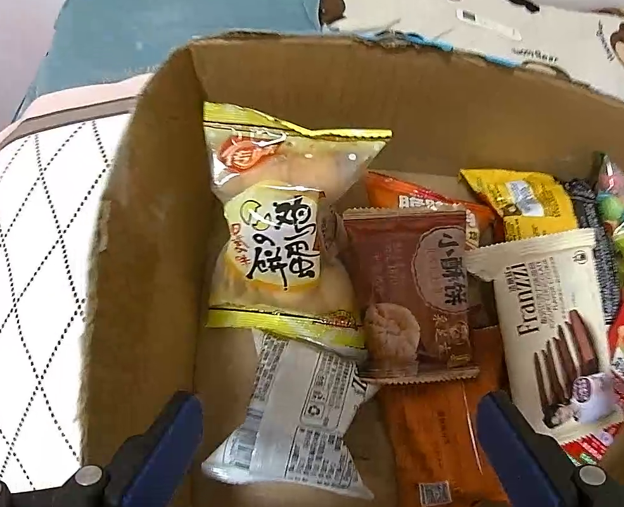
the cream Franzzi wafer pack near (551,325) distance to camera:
16.6 cm
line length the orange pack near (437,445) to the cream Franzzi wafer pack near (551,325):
8.4 cm
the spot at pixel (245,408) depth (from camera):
19.9 cm
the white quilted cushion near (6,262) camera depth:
23.4 cm
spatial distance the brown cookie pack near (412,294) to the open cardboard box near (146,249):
12.4 cm
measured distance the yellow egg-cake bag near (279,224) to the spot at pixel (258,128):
4.6 cm
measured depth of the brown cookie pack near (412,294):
18.4 cm
